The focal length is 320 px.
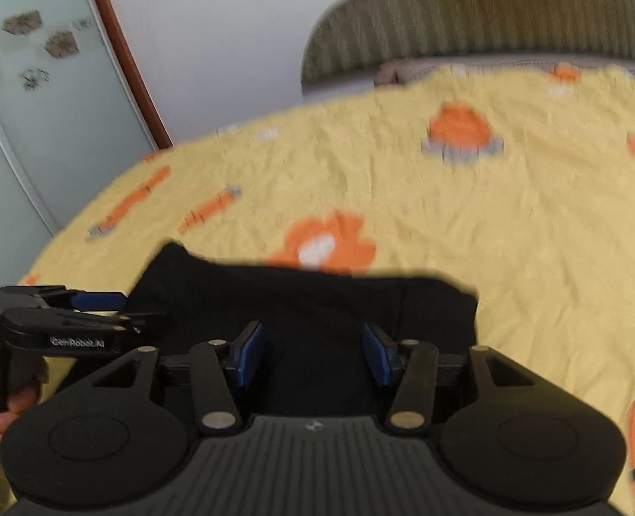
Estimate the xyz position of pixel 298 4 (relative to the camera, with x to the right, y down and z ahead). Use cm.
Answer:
(-7.2, -97.9, 95.9)

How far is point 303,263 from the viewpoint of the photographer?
25.7 cm

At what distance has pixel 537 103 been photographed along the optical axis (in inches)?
14.36

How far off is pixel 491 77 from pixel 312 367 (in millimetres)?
647

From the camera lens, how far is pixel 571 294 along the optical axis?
0.16 meters

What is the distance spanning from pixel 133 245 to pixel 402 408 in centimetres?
42.4

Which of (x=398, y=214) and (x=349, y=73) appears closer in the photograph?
(x=398, y=214)

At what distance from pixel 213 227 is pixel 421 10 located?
1128mm

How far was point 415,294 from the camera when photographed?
17.0cm

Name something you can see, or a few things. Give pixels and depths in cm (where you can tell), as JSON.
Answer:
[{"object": "frosted glass door", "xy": [45, 119]}, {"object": "yellow bedsheet", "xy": [518, 218], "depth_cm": 21.8}, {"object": "black pants", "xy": [307, 308], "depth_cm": 18.8}]

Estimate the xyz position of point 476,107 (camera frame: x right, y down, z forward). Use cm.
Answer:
(23.8, -22.6, 40.2)

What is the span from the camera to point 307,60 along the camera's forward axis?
108.2cm

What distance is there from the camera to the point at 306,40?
3.462 feet

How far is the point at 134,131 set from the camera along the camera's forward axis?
1247 millimetres

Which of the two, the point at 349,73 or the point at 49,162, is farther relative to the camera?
the point at 349,73

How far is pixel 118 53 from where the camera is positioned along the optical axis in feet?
3.54

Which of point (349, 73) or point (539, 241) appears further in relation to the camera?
point (349, 73)

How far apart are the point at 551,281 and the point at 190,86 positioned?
150.6 cm
